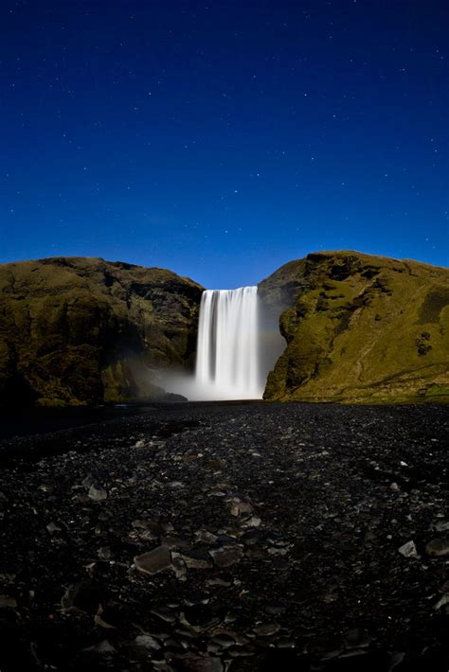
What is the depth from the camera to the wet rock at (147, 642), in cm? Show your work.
Opposite edges: (135, 638), (161, 647)
True span across the line of sight ~ 35.9 cm
Span in pixels = sqrt((161 - 135)**2 + (647 - 638)**2) = 28 px
Focal length ~ 400 px
Distance = focal length * true span / span in pixels = 400 * 35.9 / 28 = 512.9 cm
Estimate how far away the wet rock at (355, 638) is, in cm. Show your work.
Opposite edges: (343, 638), (371, 638)
True span across the line of sight ~ 35.6 cm
Span in pixels = 371 - 343 = 28 px
Distance = focal length * true span / span in pixels = 400 * 35.6 / 28 = 508.6 cm
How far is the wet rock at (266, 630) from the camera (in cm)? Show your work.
Opposite edges: (253, 631), (279, 629)
True span across the line of sight ~ 37.6 cm
Span in pixels = sqrt((279 - 253)**2 + (631 - 629)**2) = 26 px
Distance = focal length * true span / span in pixels = 400 * 37.6 / 26 = 578.5 cm
